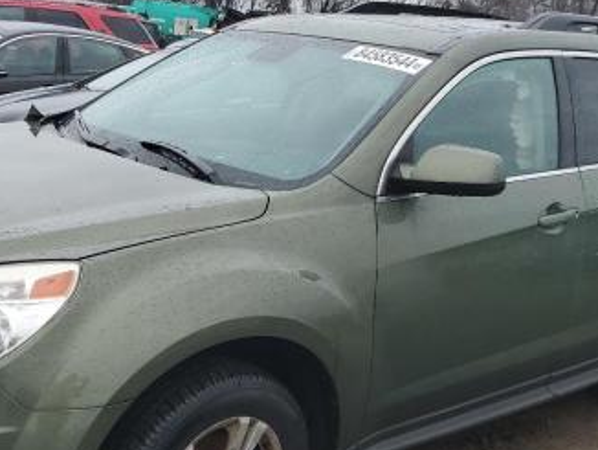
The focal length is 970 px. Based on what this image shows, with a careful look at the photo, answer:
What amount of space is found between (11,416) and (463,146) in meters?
1.80

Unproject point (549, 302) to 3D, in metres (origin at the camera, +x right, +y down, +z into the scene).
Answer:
(0.94, 0.29, 3.69)

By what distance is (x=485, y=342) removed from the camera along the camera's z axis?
3470mm

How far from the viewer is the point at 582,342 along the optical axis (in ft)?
13.0

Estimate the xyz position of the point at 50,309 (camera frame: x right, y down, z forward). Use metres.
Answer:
(-0.62, 0.21, 2.38)

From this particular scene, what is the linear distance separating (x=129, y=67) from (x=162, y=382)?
7.93 ft

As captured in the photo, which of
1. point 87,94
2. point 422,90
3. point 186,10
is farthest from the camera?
point 186,10

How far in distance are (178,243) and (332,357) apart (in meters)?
0.62

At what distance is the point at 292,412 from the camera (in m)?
2.89

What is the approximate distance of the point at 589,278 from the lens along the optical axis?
3867mm

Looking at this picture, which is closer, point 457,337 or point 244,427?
point 244,427

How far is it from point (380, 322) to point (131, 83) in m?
1.66

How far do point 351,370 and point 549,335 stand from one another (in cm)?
110

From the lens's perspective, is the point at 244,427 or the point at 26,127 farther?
the point at 26,127

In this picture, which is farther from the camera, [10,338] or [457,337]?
[457,337]

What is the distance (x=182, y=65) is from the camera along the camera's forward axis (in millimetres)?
4077

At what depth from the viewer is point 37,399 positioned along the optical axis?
90.5 inches

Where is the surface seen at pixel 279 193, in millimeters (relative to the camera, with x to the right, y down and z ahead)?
(-59, -93, 2946)

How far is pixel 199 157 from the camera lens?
3.22 m

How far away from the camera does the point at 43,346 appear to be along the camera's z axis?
234 centimetres

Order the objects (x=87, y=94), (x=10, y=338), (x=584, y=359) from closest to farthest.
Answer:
(x=10, y=338) < (x=584, y=359) < (x=87, y=94)

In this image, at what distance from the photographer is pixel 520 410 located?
12.4 ft

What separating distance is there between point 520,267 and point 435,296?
46 cm
